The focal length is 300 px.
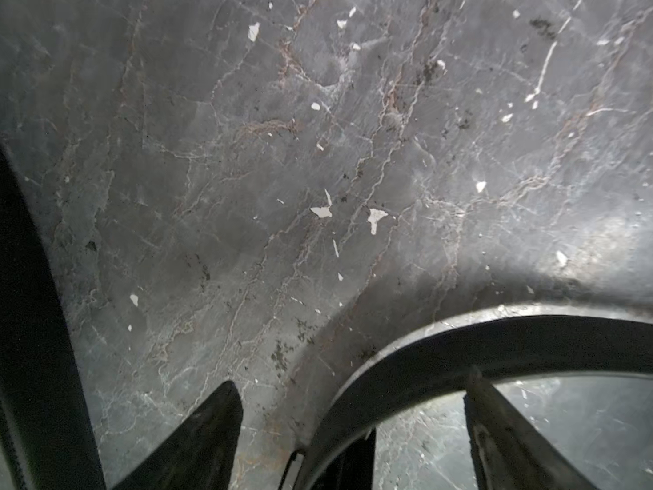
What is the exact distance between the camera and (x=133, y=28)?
134 mm

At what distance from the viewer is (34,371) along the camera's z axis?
166 mm

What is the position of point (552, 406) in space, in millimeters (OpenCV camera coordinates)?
(104, 69, 130)

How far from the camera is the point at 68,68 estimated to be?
0.474ft

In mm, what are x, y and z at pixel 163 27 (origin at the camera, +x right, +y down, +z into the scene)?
(-69, -87, 131)

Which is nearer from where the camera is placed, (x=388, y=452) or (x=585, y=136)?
(x=585, y=136)

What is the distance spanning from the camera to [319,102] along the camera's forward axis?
123 mm

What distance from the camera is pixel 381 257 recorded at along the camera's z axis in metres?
0.132

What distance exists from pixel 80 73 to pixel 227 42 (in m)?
0.073

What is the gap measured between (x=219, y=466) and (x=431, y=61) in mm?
143

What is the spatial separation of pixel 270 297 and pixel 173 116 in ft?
0.290

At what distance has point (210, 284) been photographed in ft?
0.503

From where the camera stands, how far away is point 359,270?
0.135m

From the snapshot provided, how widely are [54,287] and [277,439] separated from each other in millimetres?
141

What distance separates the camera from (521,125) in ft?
0.355

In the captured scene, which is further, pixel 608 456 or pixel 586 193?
pixel 608 456

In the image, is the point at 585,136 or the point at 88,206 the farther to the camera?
the point at 88,206

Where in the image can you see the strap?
(528,341)
